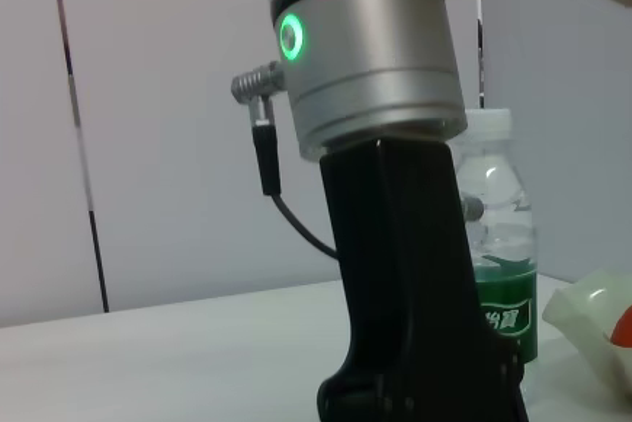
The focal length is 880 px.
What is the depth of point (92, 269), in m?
0.824
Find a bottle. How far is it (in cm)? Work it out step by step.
Pixel: (501, 232)
Opposite edges: (479, 109), (531, 398)
Span in pixels = √((531 - 479)² + (398 - 109)²) = 294 px
Physical span ≈ 18.2 cm
Distance = focal length · physical span / span in pixels = 880 · 18.2 / 294 = 54.5 cm
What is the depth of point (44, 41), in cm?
76.7
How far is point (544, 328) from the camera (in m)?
0.705
